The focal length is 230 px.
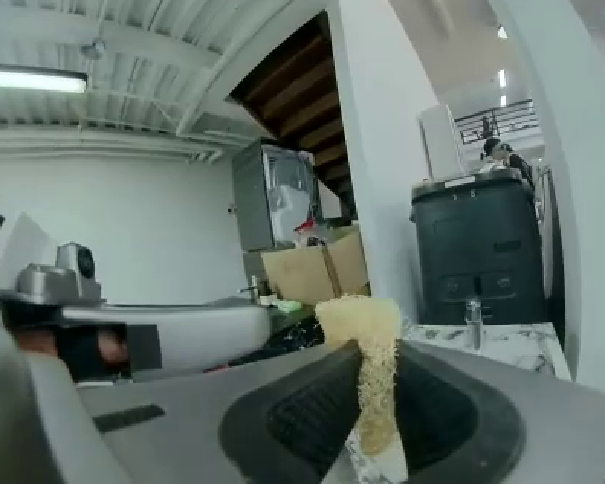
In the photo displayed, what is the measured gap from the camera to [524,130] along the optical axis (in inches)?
126.01

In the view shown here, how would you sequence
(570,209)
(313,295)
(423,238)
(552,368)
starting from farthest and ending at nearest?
1. (313,295)
2. (423,238)
3. (570,209)
4. (552,368)

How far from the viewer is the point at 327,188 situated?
3088mm

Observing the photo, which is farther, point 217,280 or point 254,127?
point 217,280

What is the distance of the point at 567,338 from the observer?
0.435m

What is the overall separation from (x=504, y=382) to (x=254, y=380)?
0.081 m

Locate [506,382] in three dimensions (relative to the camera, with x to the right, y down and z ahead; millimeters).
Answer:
(59, 47, 48)

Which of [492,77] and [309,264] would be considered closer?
[309,264]

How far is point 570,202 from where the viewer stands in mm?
336

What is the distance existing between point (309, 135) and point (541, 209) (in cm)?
235.4

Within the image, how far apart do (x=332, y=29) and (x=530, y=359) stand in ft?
6.059

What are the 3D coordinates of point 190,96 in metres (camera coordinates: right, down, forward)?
(-1.282, -1.483, 2.249)

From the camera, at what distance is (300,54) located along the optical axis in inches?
62.55

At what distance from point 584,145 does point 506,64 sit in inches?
217.36

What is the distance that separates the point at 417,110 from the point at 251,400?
8.142 ft

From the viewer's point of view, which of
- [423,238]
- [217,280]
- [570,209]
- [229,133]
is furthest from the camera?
[217,280]

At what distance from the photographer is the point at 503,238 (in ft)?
2.267

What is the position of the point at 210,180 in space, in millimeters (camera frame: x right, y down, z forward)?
(-1401, -878, 3473)

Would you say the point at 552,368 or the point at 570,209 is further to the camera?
the point at 570,209

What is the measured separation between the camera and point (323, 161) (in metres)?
2.733

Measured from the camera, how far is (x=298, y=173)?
1.952m

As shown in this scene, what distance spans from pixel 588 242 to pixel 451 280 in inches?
23.47

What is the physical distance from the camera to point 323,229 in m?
1.457
